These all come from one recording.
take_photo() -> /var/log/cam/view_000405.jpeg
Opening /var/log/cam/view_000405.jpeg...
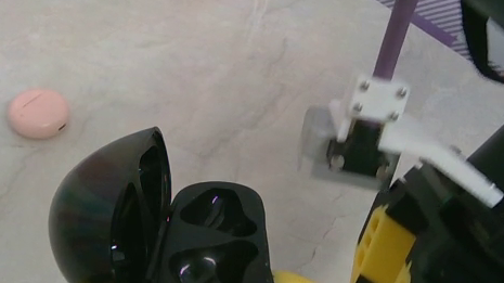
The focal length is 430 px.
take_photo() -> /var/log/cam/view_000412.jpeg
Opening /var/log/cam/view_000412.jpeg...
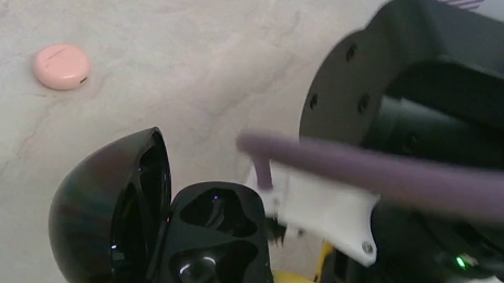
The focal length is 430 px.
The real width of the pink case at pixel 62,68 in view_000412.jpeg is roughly 48 millimetres.
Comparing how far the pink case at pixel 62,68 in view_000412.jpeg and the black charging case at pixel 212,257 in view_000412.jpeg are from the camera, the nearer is the black charging case.
